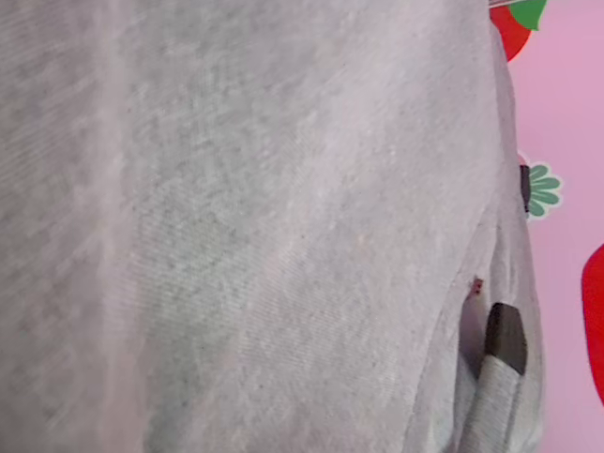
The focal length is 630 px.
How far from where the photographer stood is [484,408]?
1.134 ft

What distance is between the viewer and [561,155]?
0.74 meters

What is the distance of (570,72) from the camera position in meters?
0.75

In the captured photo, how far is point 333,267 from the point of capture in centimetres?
14.6

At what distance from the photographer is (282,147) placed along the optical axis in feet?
0.37

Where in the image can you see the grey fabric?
(81,58)

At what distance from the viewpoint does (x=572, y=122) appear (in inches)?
29.16
